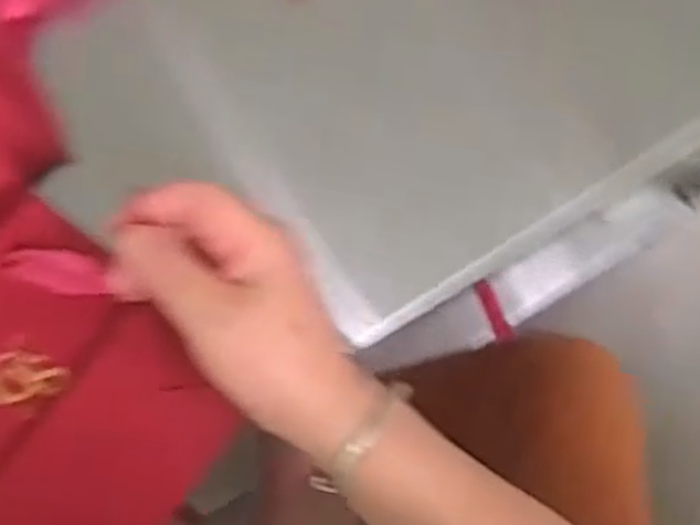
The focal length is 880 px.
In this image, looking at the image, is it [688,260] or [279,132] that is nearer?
[279,132]

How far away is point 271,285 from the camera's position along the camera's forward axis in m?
0.35

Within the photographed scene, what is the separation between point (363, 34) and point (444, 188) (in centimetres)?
13.3

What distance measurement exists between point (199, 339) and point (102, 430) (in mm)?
85

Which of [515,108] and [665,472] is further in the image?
[665,472]

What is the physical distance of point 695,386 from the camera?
1184 millimetres

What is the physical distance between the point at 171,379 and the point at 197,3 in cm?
25.7

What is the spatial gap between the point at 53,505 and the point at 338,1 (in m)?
0.37

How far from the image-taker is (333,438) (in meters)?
0.36

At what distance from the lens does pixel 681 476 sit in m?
1.18

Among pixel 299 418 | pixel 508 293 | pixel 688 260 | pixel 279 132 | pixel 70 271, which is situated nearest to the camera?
pixel 299 418

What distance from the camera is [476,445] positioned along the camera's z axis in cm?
63.3

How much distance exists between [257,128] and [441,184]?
0.496ft

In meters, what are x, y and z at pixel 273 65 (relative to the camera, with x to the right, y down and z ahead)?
(-0.051, -0.131, 0.591)

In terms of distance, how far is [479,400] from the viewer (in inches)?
25.16

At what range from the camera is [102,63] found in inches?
20.26

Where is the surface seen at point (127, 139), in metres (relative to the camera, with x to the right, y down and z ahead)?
(-0.138, -0.076, 0.543)

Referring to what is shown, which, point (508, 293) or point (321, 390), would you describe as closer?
point (321, 390)

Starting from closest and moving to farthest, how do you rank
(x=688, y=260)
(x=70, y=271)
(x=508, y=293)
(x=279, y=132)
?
(x=70, y=271) → (x=279, y=132) → (x=508, y=293) → (x=688, y=260)

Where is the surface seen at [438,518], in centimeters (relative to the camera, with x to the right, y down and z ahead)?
(3.6, 10.5, 36.0)

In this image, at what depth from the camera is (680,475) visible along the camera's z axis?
1.18 meters

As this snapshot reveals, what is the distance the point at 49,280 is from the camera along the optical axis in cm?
39.5

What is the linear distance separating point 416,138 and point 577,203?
222 mm
